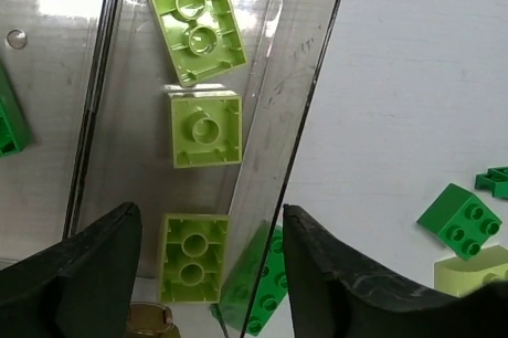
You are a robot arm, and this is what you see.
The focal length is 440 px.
Suppose the yellow-green lego at (458, 276) and a cup placed at the exact middle of the image trade positions. Which way does the cup travel, left or right? -> Right
Suppose a half-photo thumbnail must exclude the dark green lego at (458, 217). Which half, right or left, should it show? -> Left
